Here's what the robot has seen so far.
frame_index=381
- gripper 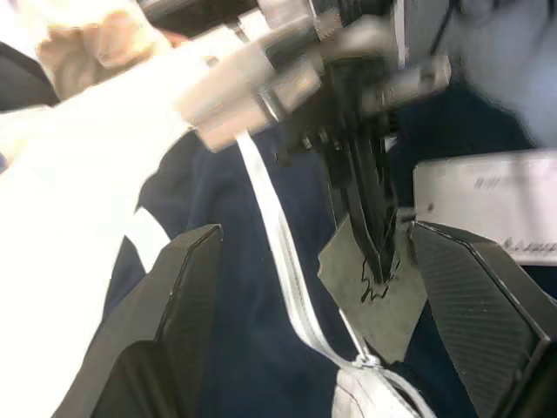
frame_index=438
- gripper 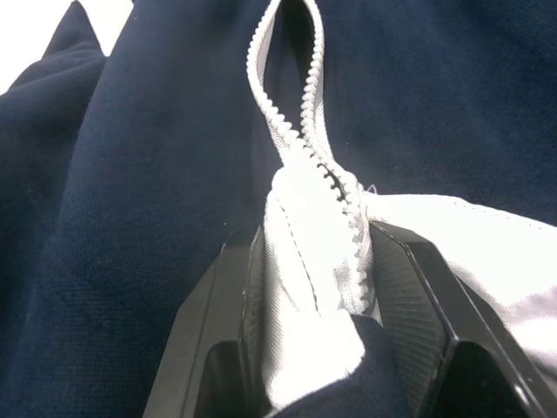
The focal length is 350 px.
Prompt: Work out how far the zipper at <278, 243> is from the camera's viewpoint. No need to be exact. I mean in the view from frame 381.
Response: 21 centimetres

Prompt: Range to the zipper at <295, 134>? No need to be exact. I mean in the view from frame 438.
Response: 10 centimetres

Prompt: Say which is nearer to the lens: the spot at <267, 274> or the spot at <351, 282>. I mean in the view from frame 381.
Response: the spot at <351, 282>

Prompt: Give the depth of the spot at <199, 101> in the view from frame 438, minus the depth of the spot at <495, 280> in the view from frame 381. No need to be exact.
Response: 5 centimetres

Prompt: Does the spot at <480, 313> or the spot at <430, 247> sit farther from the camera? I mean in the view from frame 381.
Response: the spot at <430, 247>

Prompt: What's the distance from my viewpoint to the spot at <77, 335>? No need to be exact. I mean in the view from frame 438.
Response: 7 centimetres

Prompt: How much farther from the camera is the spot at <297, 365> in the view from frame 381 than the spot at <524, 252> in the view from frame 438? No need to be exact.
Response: 8 centimetres

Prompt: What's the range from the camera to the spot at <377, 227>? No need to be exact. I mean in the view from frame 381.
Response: 16 centimetres

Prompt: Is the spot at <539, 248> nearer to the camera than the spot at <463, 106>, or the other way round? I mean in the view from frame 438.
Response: the spot at <539, 248>

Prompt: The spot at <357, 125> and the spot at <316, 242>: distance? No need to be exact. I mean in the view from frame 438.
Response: 5 centimetres

